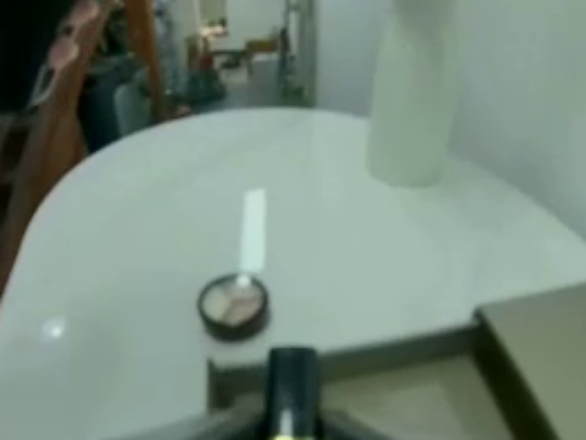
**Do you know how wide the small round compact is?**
4.6 cm

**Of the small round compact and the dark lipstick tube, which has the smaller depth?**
the dark lipstick tube

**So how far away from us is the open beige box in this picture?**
17.4 cm

